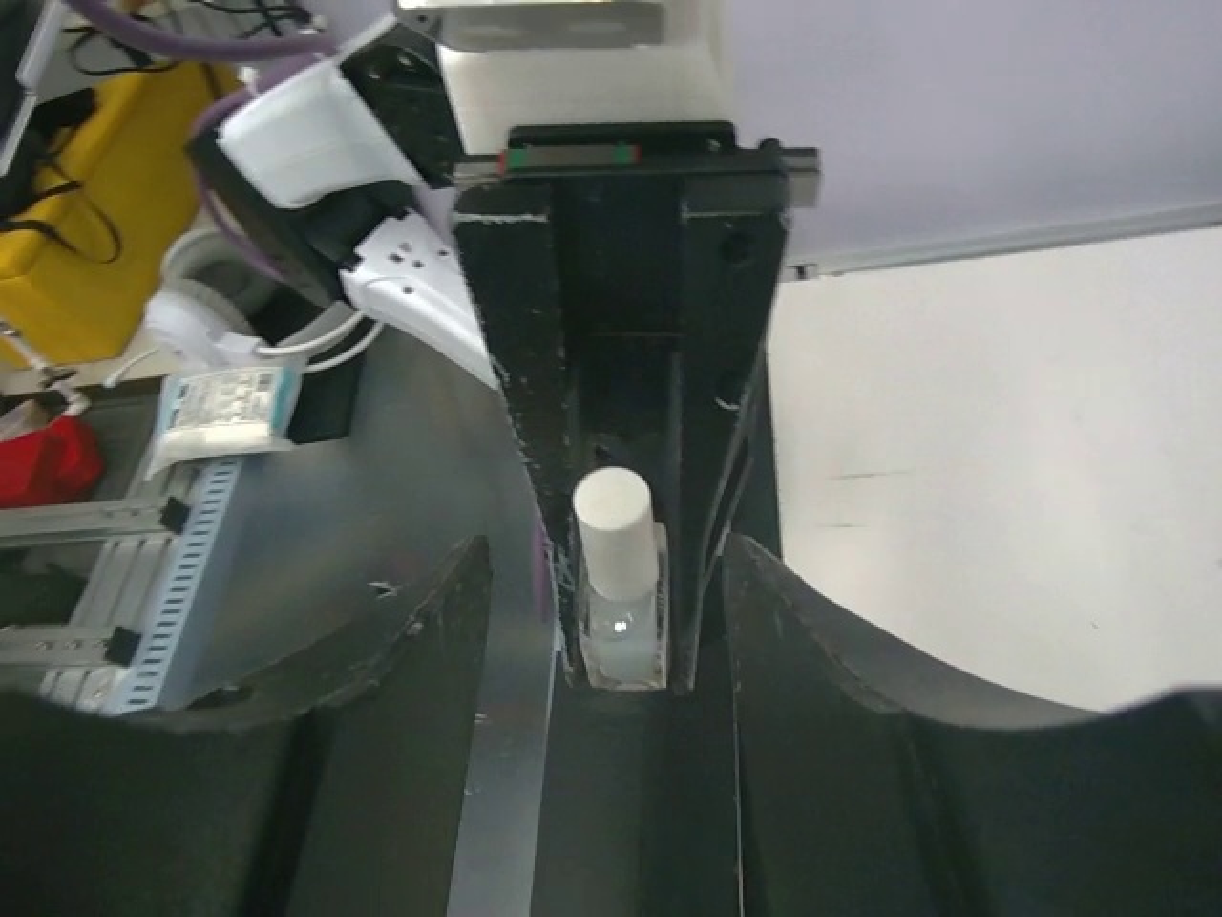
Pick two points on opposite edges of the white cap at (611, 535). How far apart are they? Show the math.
Real size ≈ 1.5 cm
Edges: (581, 539), (653, 530)
Size in pixels = sqrt((653 - 581)^2 + (539 - 530)^2) = 73 px
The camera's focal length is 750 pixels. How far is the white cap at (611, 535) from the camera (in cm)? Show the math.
Depth = focal length * real size / size in pixels = 750 * 1.5 / 73 = 15.4 cm
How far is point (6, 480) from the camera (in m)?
1.810
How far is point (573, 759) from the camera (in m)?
0.490
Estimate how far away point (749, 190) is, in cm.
14.8
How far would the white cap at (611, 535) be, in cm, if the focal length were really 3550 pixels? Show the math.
Depth = focal length * real size / size in pixels = 3550 * 1.5 / 73 = 72.9 cm
